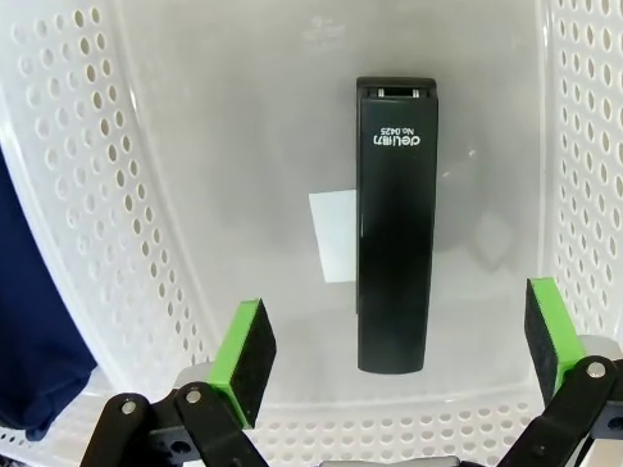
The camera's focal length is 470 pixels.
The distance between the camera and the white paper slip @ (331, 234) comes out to 22.1 centimeters.
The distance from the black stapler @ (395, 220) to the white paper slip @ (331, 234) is 6.1 centimeters.
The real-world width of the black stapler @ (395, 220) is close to 2.8 centimeters.
